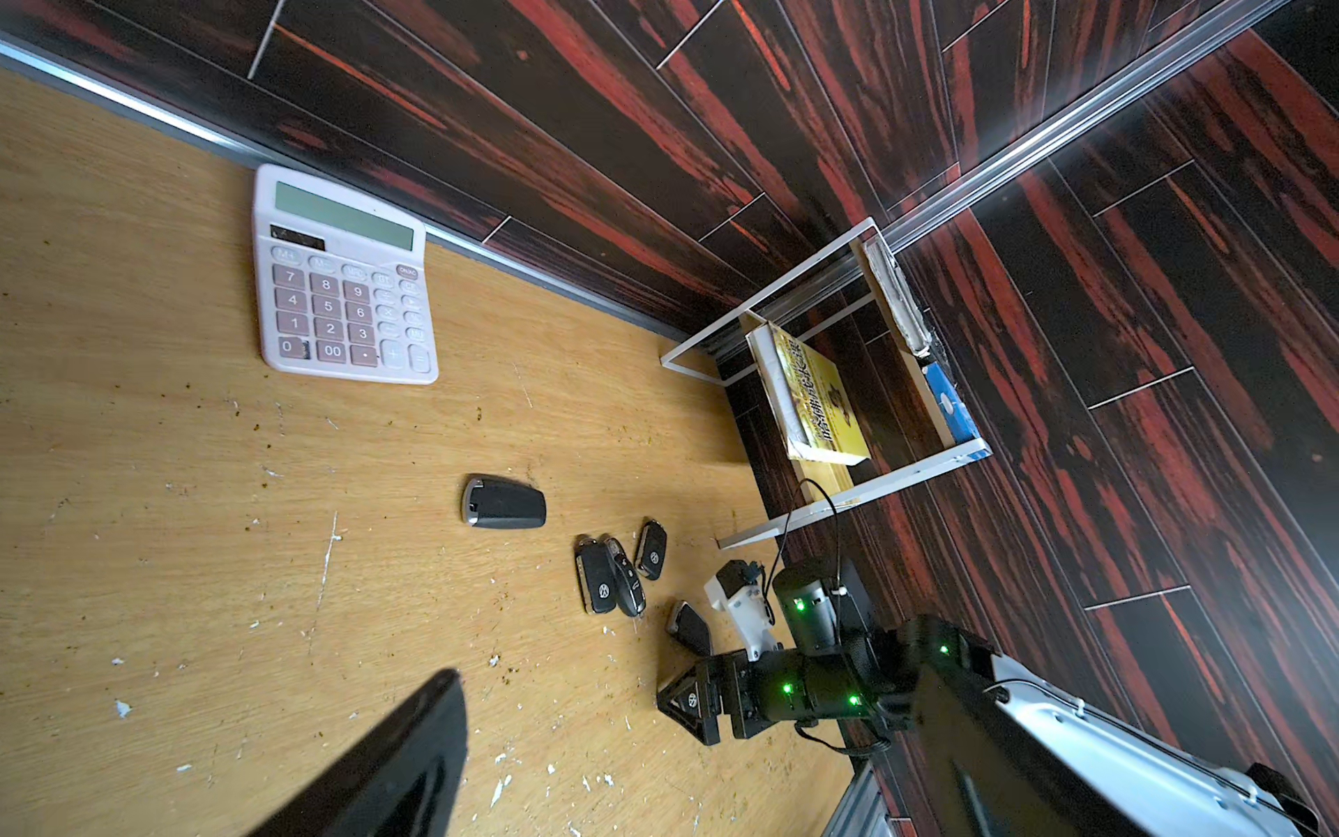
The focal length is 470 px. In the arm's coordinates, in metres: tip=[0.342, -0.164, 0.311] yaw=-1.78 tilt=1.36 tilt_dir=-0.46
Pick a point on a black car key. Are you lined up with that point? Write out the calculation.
Black car key: at (630, 591)
Going straight down, the gripper lands at: (223, 825)
Error right in the image ~ 0.236 m
Error up in the image ~ 0.193 m
Image right, in the arm's axes = (cos(yaw), sin(yaw)) = (cos(-1.78), sin(-1.78)) = (-0.208, -0.978)
Image up, in the arm's axes = (-sin(yaw), cos(yaw)) = (0.978, -0.208)
Move = error right * image right + error up * image up = 0.236 * (-0.208, -0.978) + 0.193 * (0.978, -0.208) = (0.140, -0.271) m
Target = tip + move = (0.342, -0.164) + (0.140, -0.271) = (0.482, -0.435) m
Distance to move = sqrt(0.140**2 + (-0.271)**2) = 0.305 m
Lined up (within 0.02 m)? 0.305 >= 0.02, so no
